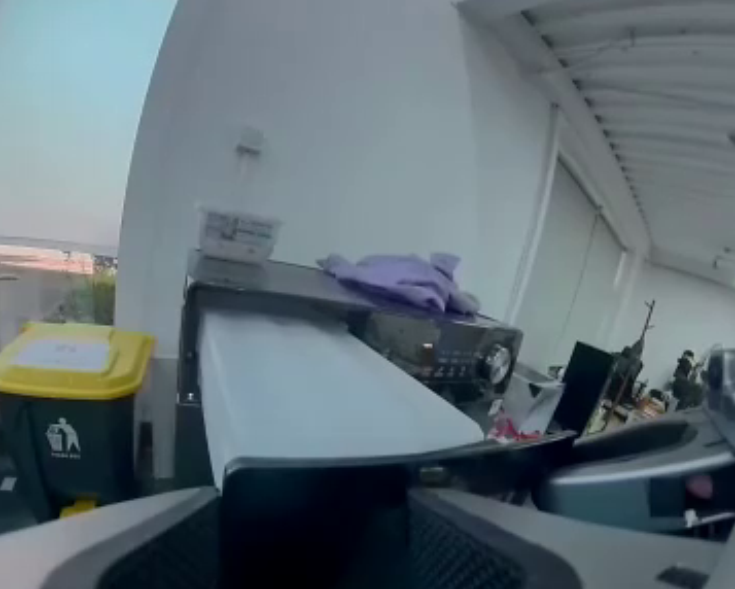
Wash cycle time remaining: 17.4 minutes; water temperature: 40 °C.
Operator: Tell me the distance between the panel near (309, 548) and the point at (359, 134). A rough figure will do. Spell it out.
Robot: one hundred thirty-four centimetres
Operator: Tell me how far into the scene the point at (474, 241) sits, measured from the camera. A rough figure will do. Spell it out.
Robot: one hundred seventy-seven centimetres
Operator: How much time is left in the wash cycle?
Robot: 17.4 minutes
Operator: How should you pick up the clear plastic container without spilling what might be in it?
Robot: Grip it gently, keep it level.
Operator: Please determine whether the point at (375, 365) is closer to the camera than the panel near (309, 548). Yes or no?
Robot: no
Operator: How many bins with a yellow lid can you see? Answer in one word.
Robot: One
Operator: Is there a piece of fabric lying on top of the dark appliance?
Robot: Yes, there is.
